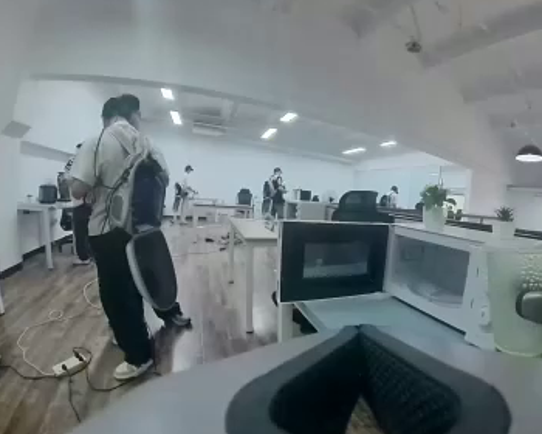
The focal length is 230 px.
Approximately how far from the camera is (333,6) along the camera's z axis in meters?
2.316

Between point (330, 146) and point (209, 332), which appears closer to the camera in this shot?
point (209, 332)

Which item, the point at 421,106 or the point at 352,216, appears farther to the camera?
the point at 421,106

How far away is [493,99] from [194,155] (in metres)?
6.749

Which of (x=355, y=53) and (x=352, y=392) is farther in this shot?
(x=355, y=53)

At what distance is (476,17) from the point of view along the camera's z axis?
1.572 m

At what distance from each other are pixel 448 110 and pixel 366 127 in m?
1.981

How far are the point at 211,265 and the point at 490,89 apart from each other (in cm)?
550.8

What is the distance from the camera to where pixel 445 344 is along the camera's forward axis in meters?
0.070

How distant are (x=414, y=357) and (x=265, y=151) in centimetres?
596.2

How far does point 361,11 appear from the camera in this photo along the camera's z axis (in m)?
2.257

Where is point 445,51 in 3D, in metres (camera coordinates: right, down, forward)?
(2.431, -2.590, 2.381)

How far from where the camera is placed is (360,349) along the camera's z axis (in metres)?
0.095

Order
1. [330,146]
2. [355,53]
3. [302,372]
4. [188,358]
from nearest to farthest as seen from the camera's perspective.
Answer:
[302,372], [188,358], [355,53], [330,146]

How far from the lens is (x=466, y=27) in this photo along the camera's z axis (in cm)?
178.9

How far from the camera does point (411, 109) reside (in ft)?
10.543

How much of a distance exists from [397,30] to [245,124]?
4151mm

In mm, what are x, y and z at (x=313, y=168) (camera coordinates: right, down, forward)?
(955, -1145, 5361)

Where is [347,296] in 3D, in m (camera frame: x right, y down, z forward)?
(0.237, 0.266, 0.716)

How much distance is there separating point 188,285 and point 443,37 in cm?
462.8

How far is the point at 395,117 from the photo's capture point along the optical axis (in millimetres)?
3226

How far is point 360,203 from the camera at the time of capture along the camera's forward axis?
1.517 metres

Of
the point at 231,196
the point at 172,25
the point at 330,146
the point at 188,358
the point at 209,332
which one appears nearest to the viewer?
the point at 188,358
